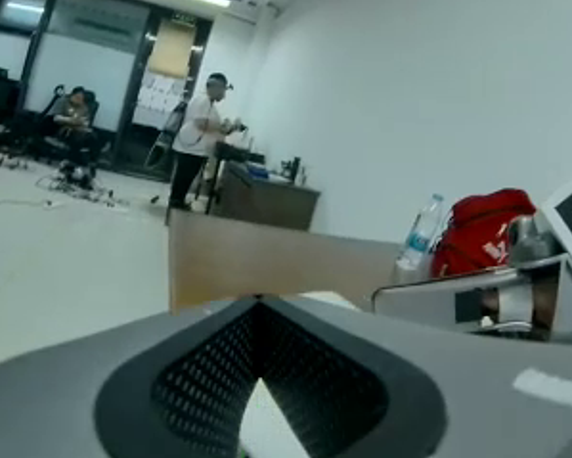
Prompt: Distance, point (102, 198) to point (205, 192)? Use metres.
Response: Approx. 1.24 m

Prompt: distance camera point (67, 46)
Use metres.
Response: Approx. 2.72 m

Prompt: What is the depth value of point (205, 192)? Use metres.
Response: Approx. 3.40 m

Prompt: Could you estimate how far point (123, 274) is from the camera? Use metres.
Response: Approx. 1.56 m

